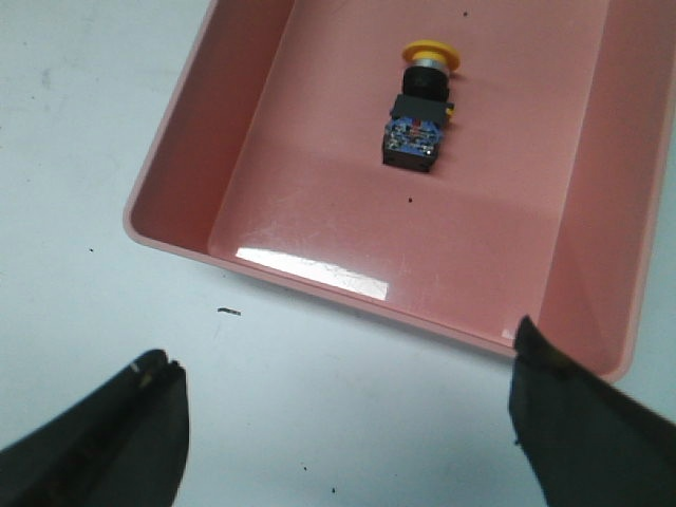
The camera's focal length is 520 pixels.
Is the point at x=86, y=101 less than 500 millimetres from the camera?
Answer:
yes
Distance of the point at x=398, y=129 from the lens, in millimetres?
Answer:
327 millimetres
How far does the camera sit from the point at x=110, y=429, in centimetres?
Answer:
8.4 centimetres
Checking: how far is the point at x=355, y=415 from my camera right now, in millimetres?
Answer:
325 millimetres
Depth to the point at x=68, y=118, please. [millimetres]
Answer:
372 millimetres
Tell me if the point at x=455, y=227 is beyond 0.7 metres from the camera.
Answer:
no
